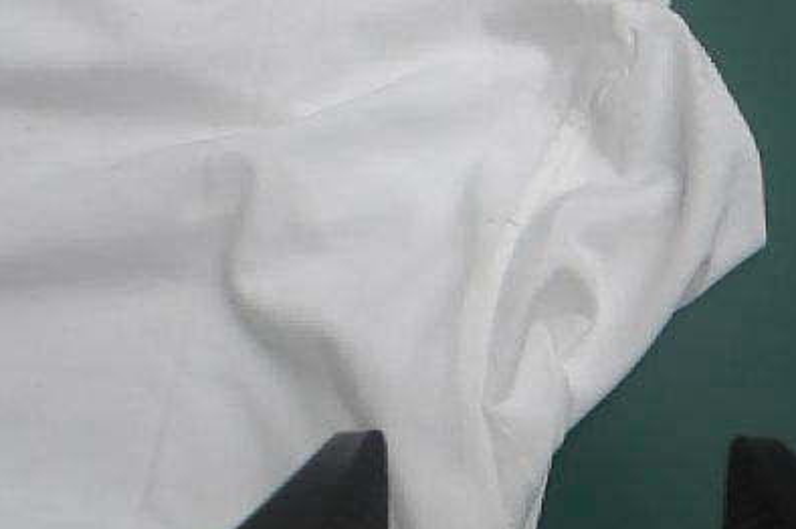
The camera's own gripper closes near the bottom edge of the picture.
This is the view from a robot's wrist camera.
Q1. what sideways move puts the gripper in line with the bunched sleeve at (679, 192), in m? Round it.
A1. Roughly 0.05 m right.

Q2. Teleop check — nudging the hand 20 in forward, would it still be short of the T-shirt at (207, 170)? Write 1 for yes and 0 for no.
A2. 0

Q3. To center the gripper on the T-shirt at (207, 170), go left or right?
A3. From what I can see, left.

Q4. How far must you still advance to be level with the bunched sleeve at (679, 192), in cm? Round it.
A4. 24 cm or so.

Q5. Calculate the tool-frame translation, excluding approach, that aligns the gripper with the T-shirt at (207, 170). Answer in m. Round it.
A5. You'd move 0.12 m left and 0.03 m down.

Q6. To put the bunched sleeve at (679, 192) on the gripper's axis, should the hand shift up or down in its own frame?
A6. It's down.

